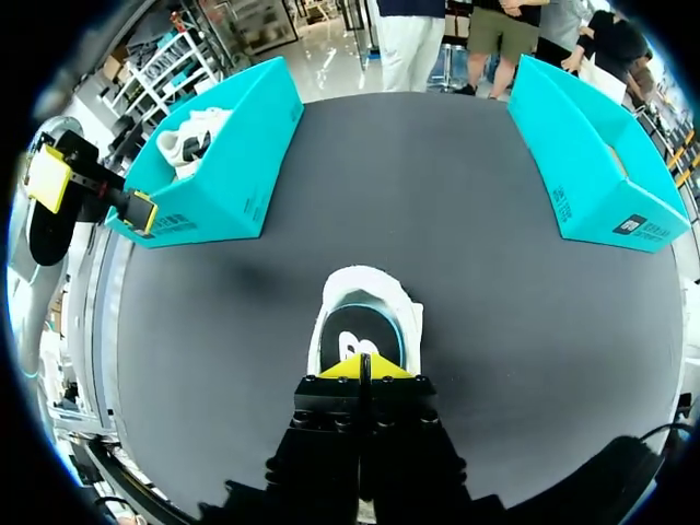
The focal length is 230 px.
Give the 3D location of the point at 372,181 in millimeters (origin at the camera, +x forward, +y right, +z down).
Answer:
(290, 7, -117)

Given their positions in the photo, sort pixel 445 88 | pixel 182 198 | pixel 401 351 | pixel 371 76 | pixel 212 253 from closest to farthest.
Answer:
pixel 401 351
pixel 182 198
pixel 212 253
pixel 445 88
pixel 371 76

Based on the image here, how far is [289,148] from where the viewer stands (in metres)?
0.34

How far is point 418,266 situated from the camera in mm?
247

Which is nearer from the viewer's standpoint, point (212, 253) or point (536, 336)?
point (536, 336)

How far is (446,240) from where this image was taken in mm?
252

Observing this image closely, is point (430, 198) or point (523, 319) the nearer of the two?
point (523, 319)

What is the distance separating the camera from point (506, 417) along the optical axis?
0.593 ft

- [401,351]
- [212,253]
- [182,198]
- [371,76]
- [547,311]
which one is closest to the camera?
[401,351]

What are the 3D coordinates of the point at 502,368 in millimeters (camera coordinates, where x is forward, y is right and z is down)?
(200, 146, 107)

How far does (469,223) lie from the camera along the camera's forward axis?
0.833 feet

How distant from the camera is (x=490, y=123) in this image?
30.4cm

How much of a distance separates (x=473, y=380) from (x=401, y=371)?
0.16 meters

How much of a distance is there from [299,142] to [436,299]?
33.0 centimetres

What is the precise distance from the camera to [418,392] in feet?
0.25

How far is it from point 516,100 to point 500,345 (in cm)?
41.6

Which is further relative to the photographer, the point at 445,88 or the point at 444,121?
the point at 445,88

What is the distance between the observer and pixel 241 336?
251mm

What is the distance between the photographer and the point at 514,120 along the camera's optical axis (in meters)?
0.30

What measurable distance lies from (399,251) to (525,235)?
16.6 cm

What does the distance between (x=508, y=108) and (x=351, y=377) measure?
515 mm

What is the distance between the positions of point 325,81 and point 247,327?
254.6 cm

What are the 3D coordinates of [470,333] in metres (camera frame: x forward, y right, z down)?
(0.218, 0.108, 0.067)
